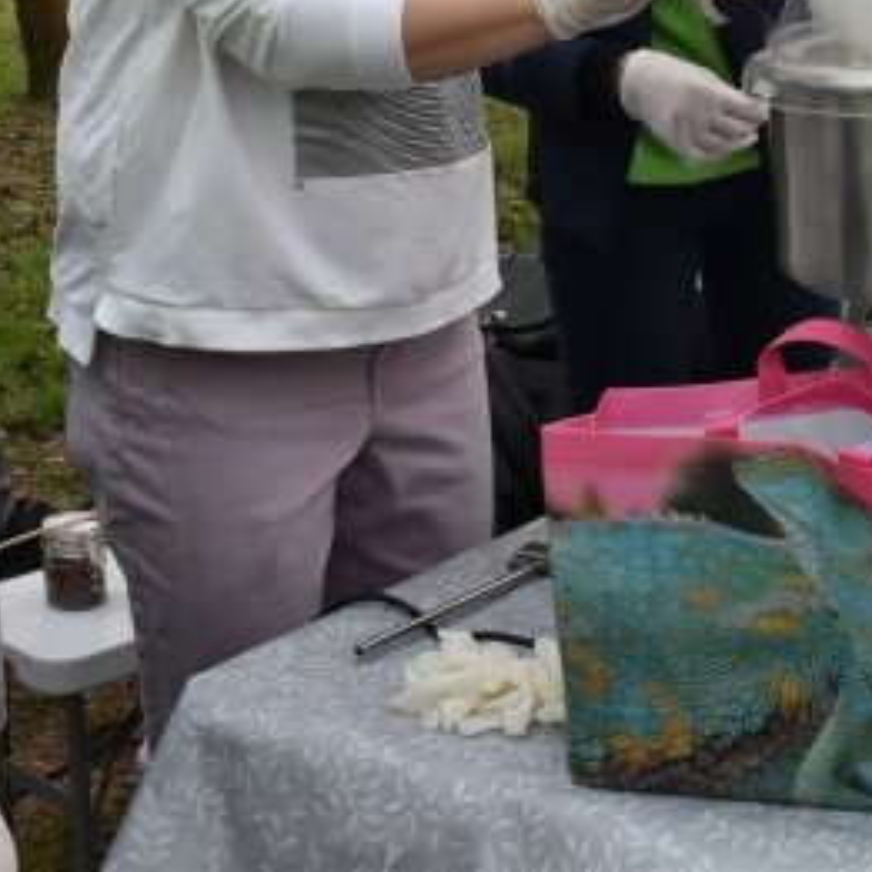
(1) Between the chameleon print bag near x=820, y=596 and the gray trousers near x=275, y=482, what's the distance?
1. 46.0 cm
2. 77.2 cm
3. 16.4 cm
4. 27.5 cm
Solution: 2
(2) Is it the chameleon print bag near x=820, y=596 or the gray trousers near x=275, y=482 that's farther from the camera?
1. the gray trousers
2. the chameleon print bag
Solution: 1
